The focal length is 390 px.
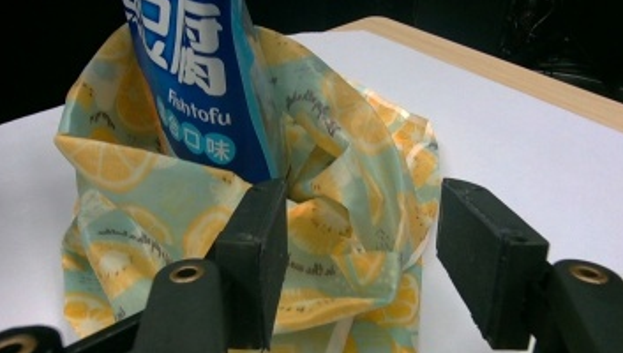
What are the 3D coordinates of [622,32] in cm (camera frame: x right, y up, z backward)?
(111.8, 51.8, -132.2)

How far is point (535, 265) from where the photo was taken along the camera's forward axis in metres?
0.067

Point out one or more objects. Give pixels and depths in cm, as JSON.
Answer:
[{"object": "lemon-print cloth bag", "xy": [346, 202], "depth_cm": 15.0}]

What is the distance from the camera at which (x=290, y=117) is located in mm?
199

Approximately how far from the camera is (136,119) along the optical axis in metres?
0.253

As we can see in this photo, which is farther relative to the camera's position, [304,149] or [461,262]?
[304,149]

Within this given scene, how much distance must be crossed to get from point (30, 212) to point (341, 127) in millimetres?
260

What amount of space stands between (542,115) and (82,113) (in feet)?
1.187

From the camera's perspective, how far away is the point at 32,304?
0.235 meters

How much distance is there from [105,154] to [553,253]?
0.257 meters

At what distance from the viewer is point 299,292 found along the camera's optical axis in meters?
0.166

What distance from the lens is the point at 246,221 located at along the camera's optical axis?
0.254 feet

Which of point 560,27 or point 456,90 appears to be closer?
point 456,90

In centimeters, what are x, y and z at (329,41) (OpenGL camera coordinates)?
(2.3, 17.4, -49.6)

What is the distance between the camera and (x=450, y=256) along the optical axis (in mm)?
89

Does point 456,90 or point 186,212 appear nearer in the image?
point 186,212

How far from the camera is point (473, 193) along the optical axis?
0.286 ft

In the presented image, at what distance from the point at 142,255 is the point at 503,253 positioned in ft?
0.529
